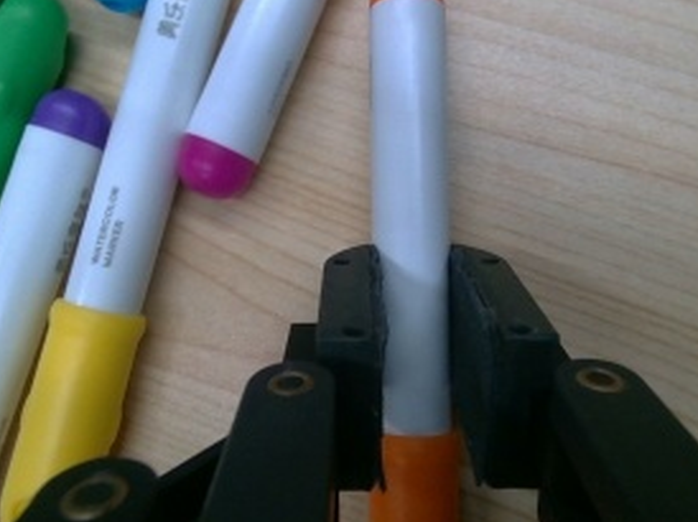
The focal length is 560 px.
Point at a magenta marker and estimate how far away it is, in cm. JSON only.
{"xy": [250, 87], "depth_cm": 10.6}
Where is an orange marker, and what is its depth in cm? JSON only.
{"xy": [408, 148], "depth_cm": 8.7}
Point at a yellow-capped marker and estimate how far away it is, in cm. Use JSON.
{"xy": [98, 278], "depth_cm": 10.4}
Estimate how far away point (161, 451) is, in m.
0.11
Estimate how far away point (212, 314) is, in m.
0.12
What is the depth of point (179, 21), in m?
0.11
